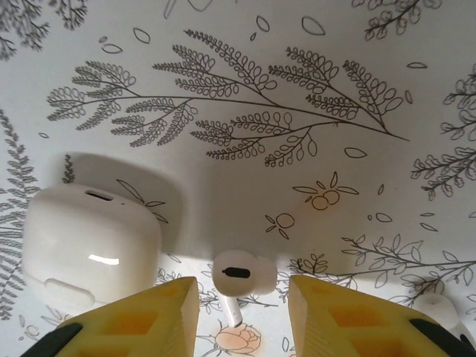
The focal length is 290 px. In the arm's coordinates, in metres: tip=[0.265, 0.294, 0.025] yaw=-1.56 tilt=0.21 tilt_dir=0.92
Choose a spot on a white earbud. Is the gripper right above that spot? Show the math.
White earbud: at (242, 274)
Spot straight below the gripper: (244, 284)
Gap right in the picture ≈ -0.001 m
Gap up in the picture ≈ 0.002 m
Picture right, in the arm's axes = (cos(yaw), sin(yaw)) = (cos(-1.56), sin(-1.56)) = (0.011, -1.000)
Picture up, in the arm's axes = (-sin(yaw), cos(yaw)) = (1.000, 0.011)
Move = gap right × picture right + gap up × picture up = -0.001 × (0.011, -1.000) + 0.002 × (1.000, 0.011) = (0.002, 0.001) m
Goal = tip + move = (0.265, 0.294) + (0.002, 0.001) = (0.267, 0.295) m
Distance to move = √(0.002² + 0.001²) = 0.002 m
Lined up (within 0.02 m)? 0.002 < 0.02, so yes
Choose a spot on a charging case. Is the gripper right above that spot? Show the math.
Charging case: at (91, 241)
Spot straight below the gripper: (244, 284)
Gap right in the picture ≈ -0.044 m
Gap up in the picture ≈ 0.018 m
Picture right, in the arm's axes = (cos(yaw), sin(yaw)) = (cos(-1.56), sin(-1.56)) = (0.011, -1.000)
Picture up, in the arm's axes = (-sin(yaw), cos(yaw)) = (1.000, 0.011)
Move = gap right × picture right + gap up × picture up = -0.044 × (0.011, -1.000) + 0.018 × (1.000, 0.011) = (0.018, 0.044) m
Goal = tip + move = (0.265, 0.294) + (0.018, 0.044) = (0.283, 0.338) m
Distance to move = √(0.018² + 0.044²) = 0.048 m
Lined up (within 0.02 m)? 0.048 ≥ 0.02, so no
